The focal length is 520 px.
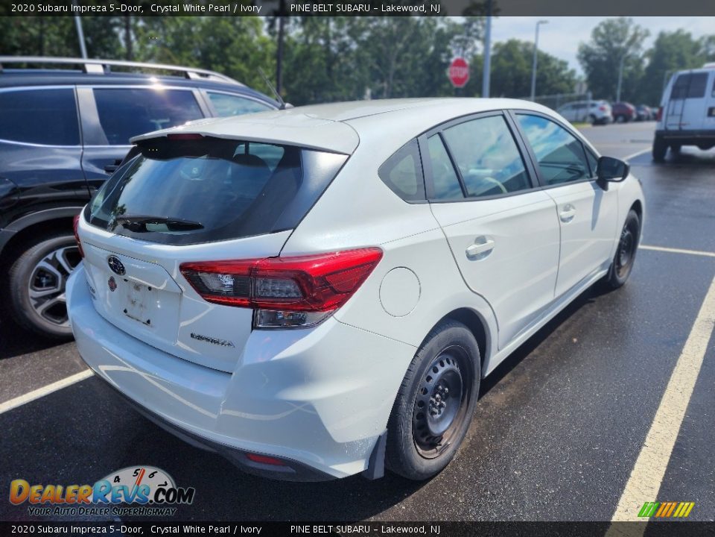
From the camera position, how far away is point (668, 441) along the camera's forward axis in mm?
2648

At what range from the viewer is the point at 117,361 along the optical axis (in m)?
2.22

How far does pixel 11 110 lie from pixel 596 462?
13.9 feet

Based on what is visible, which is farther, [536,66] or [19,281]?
[536,66]

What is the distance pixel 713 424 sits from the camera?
2.77 metres

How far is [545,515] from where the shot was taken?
220cm

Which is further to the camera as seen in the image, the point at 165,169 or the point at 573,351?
the point at 573,351

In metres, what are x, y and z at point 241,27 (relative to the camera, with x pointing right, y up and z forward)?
(-10.21, 21.24, 46.25)

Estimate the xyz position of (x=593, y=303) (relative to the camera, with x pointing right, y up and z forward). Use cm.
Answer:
(204, -30, 455)

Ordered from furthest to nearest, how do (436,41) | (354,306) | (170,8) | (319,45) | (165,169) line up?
1. (436,41)
2. (319,45)
3. (170,8)
4. (165,169)
5. (354,306)

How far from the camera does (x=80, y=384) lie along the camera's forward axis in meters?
3.32

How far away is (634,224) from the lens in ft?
15.7

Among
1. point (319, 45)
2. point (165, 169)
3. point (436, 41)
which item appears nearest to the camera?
point (165, 169)

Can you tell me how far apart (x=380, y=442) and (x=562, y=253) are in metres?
1.91

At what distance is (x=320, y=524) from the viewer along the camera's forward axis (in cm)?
220

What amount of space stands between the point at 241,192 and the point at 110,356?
37.3 inches

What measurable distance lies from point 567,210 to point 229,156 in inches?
85.8

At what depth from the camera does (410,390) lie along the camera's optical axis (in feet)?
6.85

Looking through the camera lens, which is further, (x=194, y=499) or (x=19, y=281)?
(x=19, y=281)

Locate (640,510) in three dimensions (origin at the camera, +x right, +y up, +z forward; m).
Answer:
(1.19, -1.02, 2.22)

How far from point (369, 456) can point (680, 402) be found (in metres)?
2.06

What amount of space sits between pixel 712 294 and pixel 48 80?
226 inches

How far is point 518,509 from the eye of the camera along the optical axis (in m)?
2.23
